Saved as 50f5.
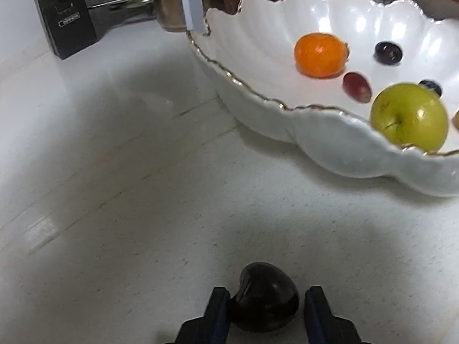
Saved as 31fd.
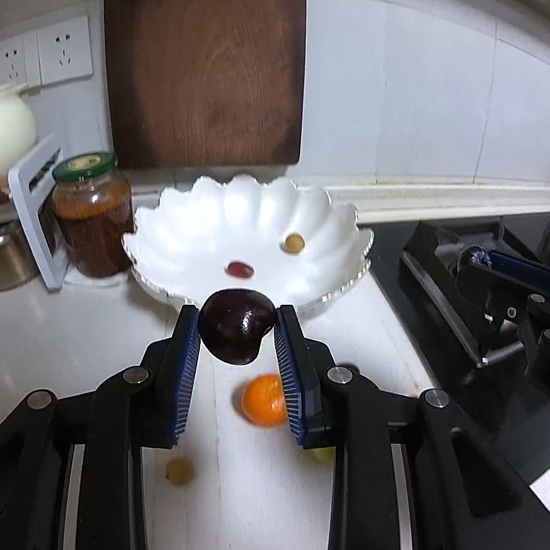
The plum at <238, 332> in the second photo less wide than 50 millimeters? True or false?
true
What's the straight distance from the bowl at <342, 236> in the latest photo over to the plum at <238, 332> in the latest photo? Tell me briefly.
About 329 millimeters, straight-line.
